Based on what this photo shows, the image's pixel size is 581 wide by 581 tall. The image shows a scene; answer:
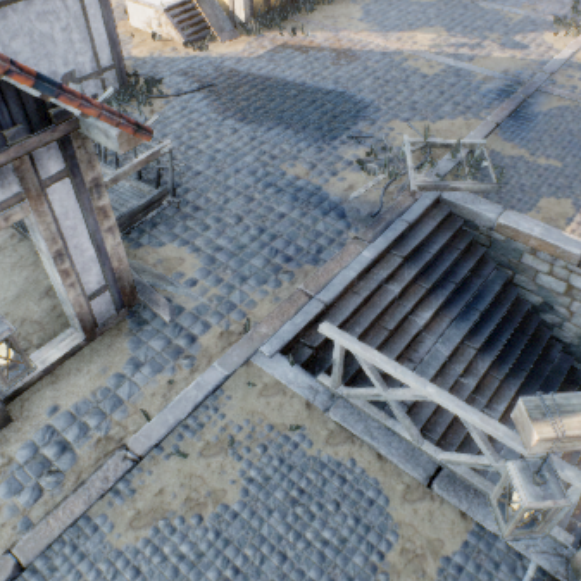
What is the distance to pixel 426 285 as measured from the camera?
28.7 feet

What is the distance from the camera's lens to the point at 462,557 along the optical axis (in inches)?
216

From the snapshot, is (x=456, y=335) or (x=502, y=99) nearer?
(x=456, y=335)

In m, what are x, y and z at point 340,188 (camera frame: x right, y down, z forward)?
(0.88, -1.81, 9.63)

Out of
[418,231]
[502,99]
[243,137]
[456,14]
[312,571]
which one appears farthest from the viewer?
[456,14]

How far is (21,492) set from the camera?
5.95 meters

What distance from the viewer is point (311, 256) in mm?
8444

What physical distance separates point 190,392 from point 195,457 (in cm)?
83

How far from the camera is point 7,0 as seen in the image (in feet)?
30.8

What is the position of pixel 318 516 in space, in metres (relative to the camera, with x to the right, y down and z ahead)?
(0.28, 2.30, 5.76)

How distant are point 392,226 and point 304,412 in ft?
12.1

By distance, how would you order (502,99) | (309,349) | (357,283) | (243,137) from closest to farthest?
(309,349) → (357,283) → (243,137) → (502,99)

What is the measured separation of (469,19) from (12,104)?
1382 cm

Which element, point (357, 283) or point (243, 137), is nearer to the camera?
point (357, 283)

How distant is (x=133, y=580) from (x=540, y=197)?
8303 millimetres

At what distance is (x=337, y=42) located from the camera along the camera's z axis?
14.0 m

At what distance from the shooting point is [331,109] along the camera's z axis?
37.9 ft

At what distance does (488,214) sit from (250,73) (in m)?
6.83

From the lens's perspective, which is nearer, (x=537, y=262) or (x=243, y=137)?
(x=537, y=262)

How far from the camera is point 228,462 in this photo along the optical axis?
616 cm

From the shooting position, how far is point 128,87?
12.1 m

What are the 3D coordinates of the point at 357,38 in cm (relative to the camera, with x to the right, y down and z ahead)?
(175, -659, 1413)

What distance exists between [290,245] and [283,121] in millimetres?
3840
